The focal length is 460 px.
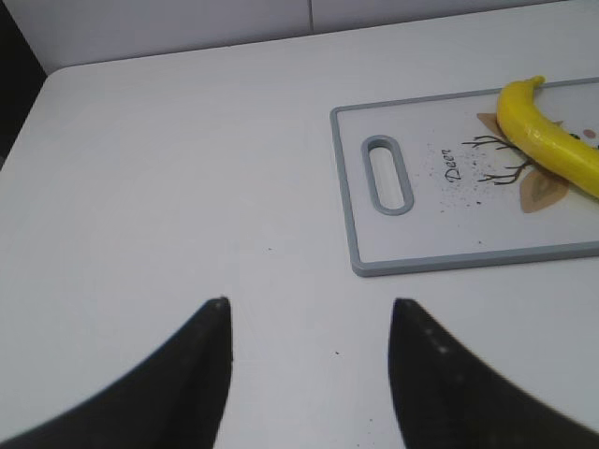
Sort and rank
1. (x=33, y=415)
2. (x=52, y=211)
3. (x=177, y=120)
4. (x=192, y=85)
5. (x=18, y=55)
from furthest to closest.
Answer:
(x=18, y=55) > (x=192, y=85) > (x=177, y=120) > (x=52, y=211) > (x=33, y=415)

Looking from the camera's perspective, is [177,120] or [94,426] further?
[177,120]

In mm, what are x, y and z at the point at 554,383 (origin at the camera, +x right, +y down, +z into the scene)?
(178, 123, 328)

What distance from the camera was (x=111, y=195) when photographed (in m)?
0.49

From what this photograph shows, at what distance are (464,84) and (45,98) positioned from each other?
1.772 feet

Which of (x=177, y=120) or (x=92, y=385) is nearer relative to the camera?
(x=92, y=385)

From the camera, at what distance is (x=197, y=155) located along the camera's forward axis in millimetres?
518

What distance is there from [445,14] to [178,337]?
2.246 ft

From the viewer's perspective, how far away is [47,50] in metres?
0.65

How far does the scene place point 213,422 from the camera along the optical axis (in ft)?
0.34

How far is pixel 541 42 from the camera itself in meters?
0.59

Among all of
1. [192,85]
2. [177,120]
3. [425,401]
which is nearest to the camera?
[425,401]

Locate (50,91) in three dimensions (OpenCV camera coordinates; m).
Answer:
(-0.342, -0.162, 0.628)

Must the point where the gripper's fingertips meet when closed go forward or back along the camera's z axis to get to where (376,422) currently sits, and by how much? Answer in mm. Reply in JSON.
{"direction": "forward", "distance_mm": 203}

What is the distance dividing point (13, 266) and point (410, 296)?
371 mm

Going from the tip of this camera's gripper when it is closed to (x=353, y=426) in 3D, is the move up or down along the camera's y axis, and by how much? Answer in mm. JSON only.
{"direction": "down", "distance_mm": 118}

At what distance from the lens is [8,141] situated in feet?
2.16

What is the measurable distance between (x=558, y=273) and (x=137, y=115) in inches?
19.29

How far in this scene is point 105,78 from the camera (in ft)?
2.08

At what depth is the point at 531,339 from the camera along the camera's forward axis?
35.0cm

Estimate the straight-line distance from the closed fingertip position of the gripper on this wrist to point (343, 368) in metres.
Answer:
0.25

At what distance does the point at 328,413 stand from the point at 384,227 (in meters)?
0.17

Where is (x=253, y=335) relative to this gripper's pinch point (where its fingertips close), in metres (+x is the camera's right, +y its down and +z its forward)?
(-0.042, 0.069, 0.254)

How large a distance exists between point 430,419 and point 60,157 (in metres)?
0.55

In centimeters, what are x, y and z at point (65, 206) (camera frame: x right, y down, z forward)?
(-24.8, -0.4, 48.7)

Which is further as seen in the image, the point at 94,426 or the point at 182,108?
the point at 182,108

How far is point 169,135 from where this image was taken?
0.55 m
